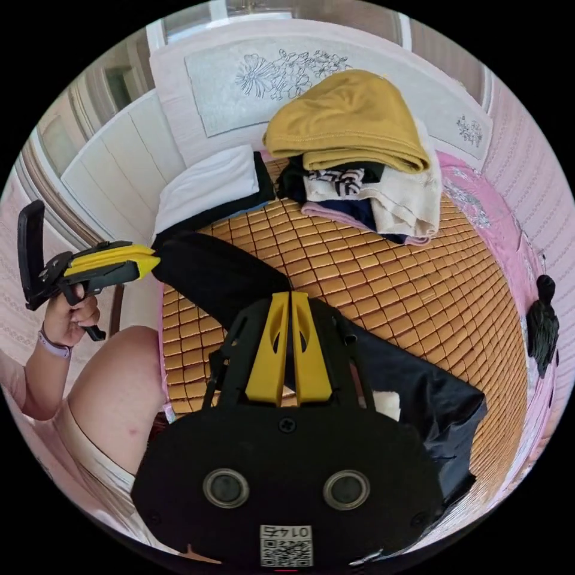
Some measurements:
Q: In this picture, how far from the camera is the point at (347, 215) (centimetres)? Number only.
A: 27.8
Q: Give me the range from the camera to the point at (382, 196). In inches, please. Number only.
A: 8.8
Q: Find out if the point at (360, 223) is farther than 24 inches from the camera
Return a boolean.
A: false
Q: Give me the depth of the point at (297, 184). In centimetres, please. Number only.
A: 28.9
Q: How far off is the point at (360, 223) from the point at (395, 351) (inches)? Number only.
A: 8.8
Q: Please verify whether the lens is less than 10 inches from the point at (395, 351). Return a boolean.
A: true
